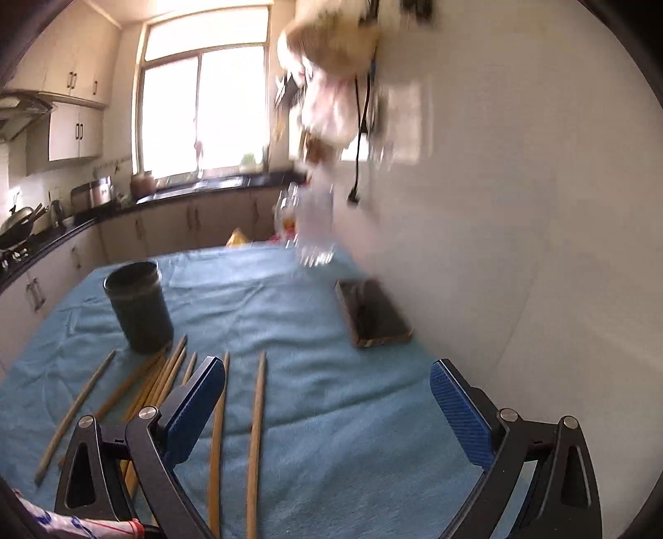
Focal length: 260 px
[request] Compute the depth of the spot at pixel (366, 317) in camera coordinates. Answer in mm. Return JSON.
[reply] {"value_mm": 340}
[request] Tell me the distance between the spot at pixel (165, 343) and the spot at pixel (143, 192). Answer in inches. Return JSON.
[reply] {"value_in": 70.7}
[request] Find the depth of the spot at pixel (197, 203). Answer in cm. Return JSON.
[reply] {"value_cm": 130.8}
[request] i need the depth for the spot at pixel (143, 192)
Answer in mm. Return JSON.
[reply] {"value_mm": 1431}
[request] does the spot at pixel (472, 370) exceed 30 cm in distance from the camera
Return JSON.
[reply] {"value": true}
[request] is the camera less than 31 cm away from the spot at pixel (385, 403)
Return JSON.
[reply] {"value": true}
